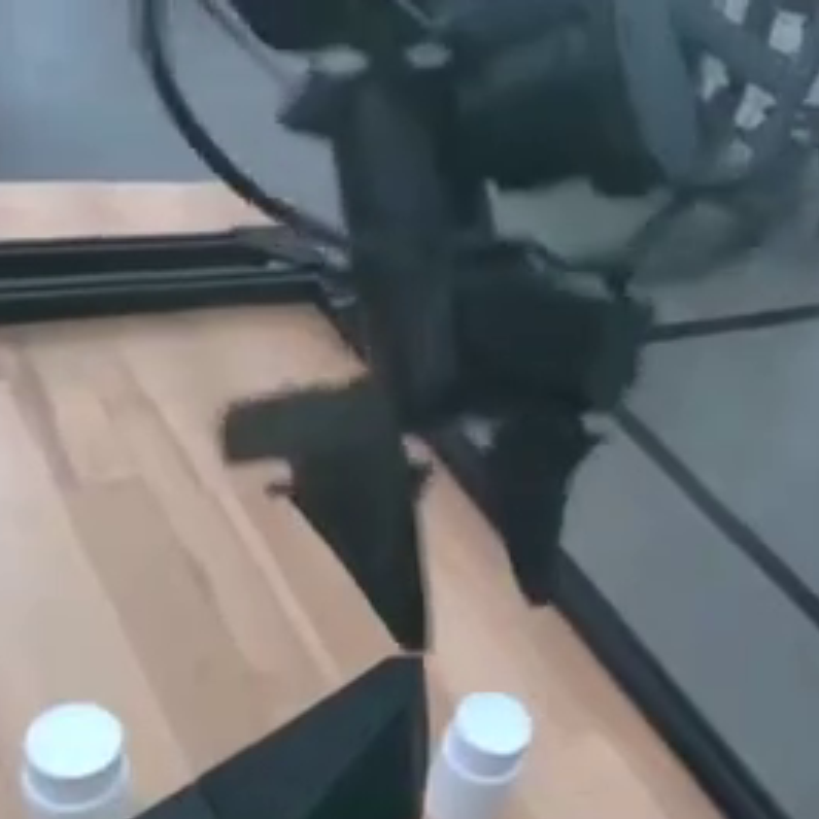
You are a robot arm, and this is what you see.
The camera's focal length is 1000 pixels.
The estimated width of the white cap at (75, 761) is 0.037 m.
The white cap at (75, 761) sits 0.390 m from the camera.
